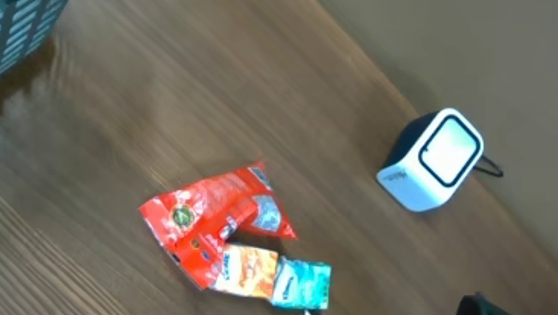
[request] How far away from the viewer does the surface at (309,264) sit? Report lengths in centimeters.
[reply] 59.8 cm
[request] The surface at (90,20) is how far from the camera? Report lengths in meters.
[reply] 0.550 m
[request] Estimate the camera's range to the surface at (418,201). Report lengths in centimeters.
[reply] 70.9 cm
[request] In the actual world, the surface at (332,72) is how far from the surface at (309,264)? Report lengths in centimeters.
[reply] 28.2 cm
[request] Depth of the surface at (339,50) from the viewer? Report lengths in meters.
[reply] 0.744 m
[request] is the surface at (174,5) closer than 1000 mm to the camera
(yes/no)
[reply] yes
